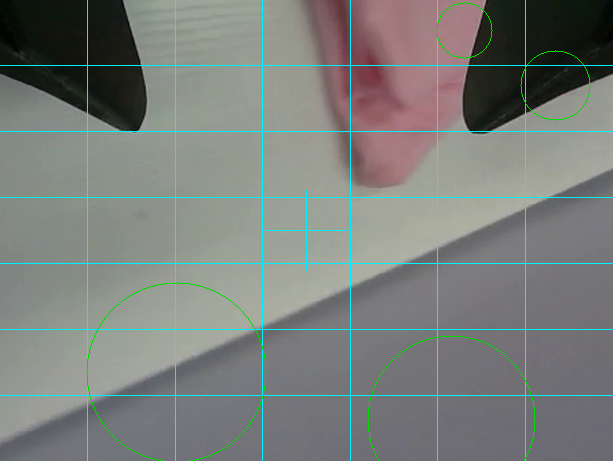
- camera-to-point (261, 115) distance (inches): 11.6
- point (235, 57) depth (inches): 10.8
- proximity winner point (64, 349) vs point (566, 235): point (64, 349)
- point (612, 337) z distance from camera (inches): 12.1
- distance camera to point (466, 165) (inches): 16.0
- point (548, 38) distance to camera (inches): 3.9
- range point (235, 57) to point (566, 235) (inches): 12.0
